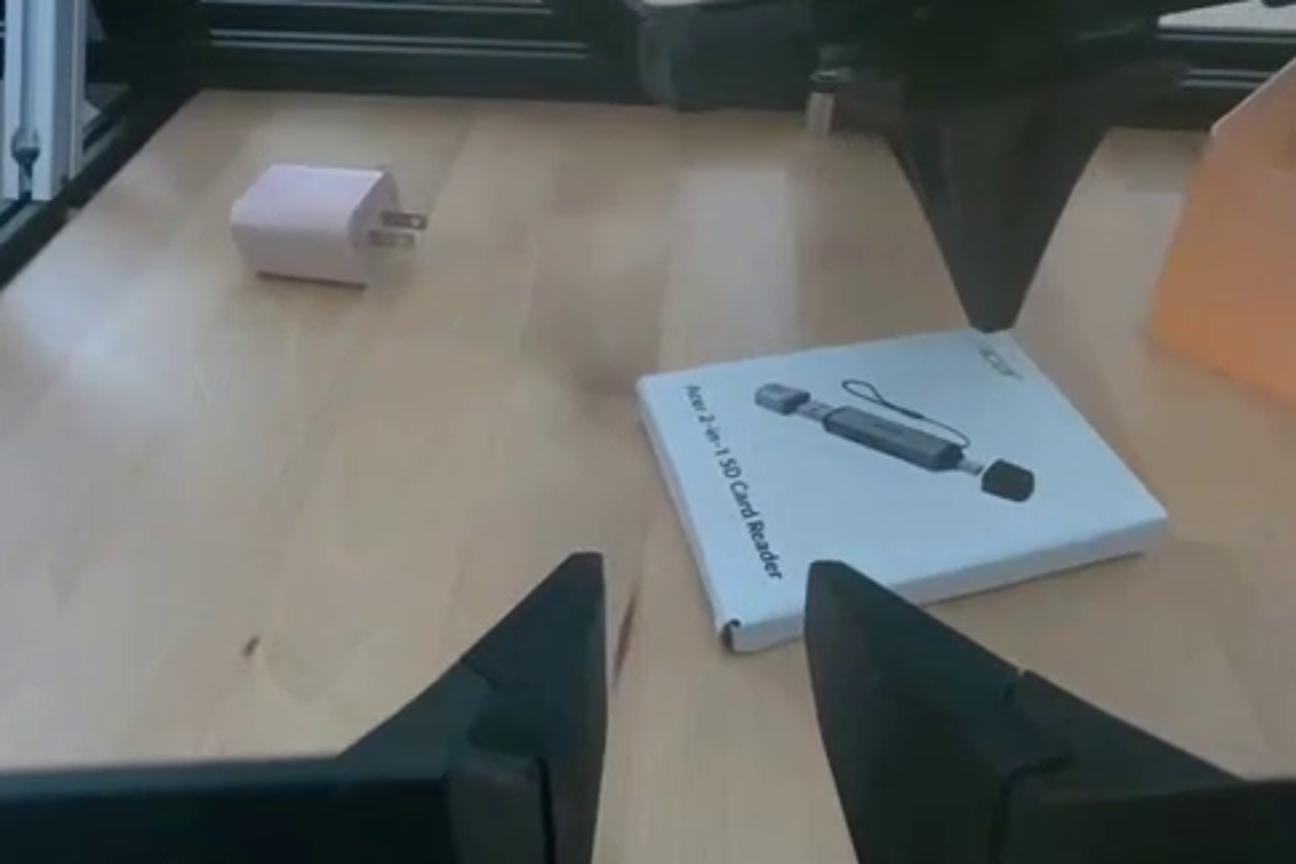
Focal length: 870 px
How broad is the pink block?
roughly 4.0 cm
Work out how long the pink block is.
roughly 6.2 cm
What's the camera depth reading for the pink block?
roughly 28.5 cm
